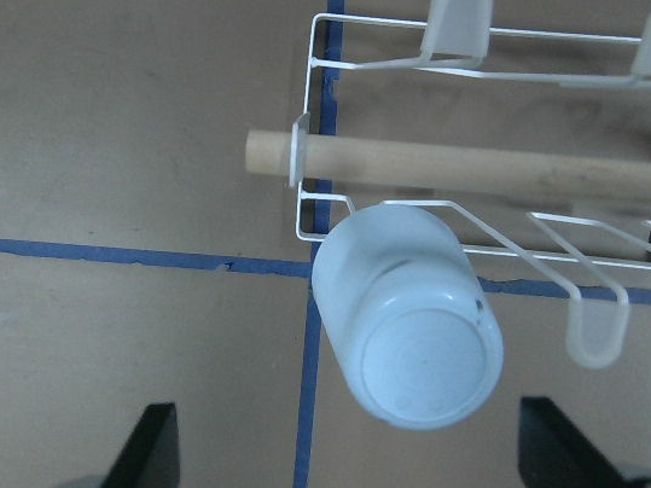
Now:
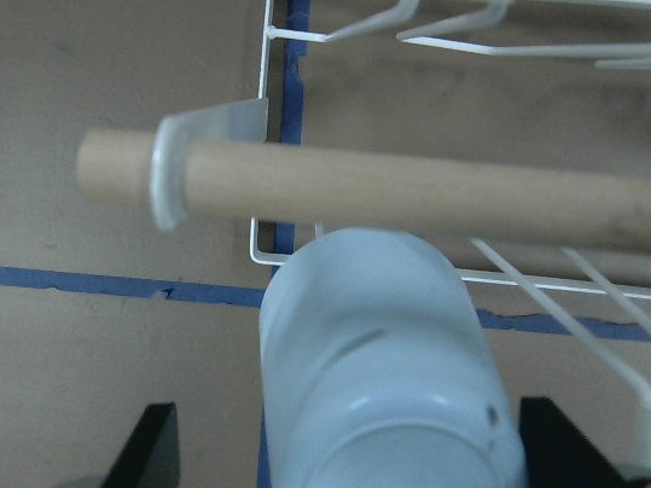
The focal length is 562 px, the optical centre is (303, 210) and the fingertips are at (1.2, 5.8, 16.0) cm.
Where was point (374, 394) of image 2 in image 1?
[405, 293]
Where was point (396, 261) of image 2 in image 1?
[414, 223]
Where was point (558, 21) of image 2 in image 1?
[529, 49]
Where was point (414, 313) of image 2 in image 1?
[429, 251]
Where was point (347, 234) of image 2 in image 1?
[379, 208]
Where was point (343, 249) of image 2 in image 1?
[377, 216]
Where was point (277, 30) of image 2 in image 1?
[318, 61]
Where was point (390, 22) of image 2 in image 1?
[412, 64]
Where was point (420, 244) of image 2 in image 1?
[428, 215]
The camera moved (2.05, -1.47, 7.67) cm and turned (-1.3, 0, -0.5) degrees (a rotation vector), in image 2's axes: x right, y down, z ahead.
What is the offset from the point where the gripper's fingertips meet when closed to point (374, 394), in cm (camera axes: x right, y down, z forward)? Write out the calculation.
Match in image 1: (405, 293)
Lens distortion: small
Corrected for the turn = (405, 293) rotated by (1.3, 0, 0.5) degrees = (404, 281)
Parallax in y = 281 - 394 = -113 px
Pixels from centre = 281 - 210 = 71 px
Depth = (focal length × move down - pixels from centre × move ahead) / parallax = (562 × (-1.47) - 71 × 7.67) / (-113) = (-826.14 - 544.57) / (-113) = -1370.71 / (-113) = 12.1 cm
Right of the camera = (x - centre x) × depth / focal length = (374 - 303) × 12.1 / 562 = 1.5 cm
Down from the camera = (y - centre y) × depth / focal length = (394 - 210) × 12.1 / 562 = 4.0 cm
From the fingertips = (right, down, depth) - fingertips = (1.5, 4.0, 12.1) - (1.2, 5.8, 16.0) = (0.3, -1.8, -3.9) cm
If I closed now, would that point be between the fingertips? no
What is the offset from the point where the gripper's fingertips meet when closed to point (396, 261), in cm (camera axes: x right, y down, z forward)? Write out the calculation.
Match in image 1: (414, 223)
Lens distortion: small
Corrected for the turn = (414, 223) rotated by (1.3, 0, 0.5) degrees = (414, 211)
Parallax in y = 211 - 261 = -50 px
Pixels from centre = 211 - 210 = 1 px
Depth = (focal length × move down - pixels from centre × move ahead) / parallax = (562 × (-1.47) - 1 × 7.67) / (-50) = (-826.14 - 7.67) / (-50) = -833.81 / (-50) = 16.7 cm
Right of the camera = (x - centre x) × depth / focal length = (396 - 303) × 16.7 / 562 = 2.8 cm
Down from the camera = (y - centre y) × depth / focal length = (261 - 210) × 16.7 / 562 = 1.5 cm
From the fingertips = (right, down, depth) - fingertips = (2.8, 1.5, 16.7) - (1.2, 5.8, 16.0) = (1.6, -4.3, 0.7) cm
If I closed now, would that point be between the fingertips? no
